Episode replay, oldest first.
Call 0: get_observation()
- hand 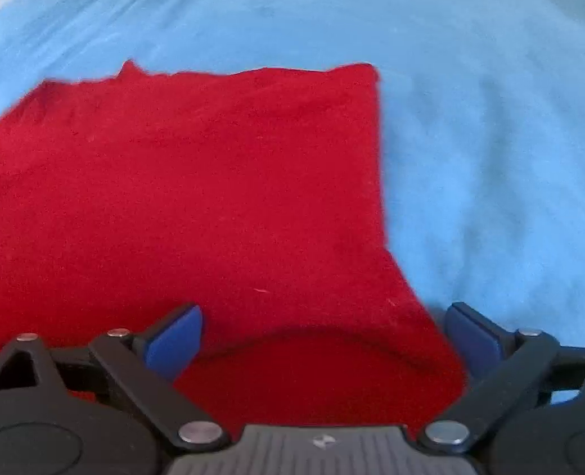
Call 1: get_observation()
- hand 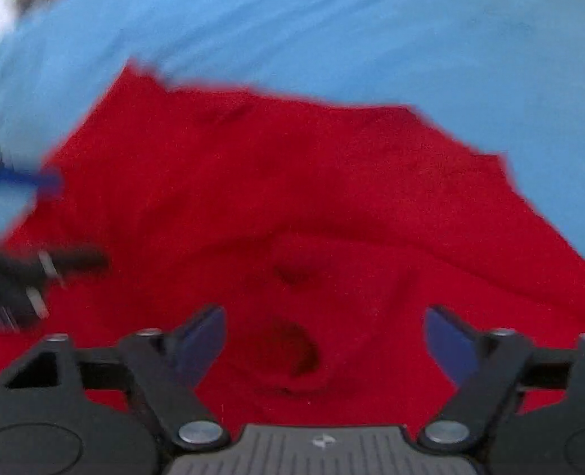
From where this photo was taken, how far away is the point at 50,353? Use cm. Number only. 8.0
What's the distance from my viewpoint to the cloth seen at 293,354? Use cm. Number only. 21.3
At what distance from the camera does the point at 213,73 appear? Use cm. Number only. 37.0
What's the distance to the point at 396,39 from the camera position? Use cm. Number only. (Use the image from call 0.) 28.6
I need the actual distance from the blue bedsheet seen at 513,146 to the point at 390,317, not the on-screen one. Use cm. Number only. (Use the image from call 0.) 11.5
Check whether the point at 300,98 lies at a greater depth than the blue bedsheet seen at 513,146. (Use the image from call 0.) yes
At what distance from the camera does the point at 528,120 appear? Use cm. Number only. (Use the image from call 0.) 19.5
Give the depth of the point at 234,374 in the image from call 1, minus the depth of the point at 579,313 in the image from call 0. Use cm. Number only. 8.7
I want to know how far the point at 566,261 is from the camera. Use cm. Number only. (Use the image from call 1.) 23.7
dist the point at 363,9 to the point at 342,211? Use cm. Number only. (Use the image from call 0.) 26.9
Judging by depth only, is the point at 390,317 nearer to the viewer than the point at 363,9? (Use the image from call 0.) yes
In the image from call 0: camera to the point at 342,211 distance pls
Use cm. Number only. 17.0
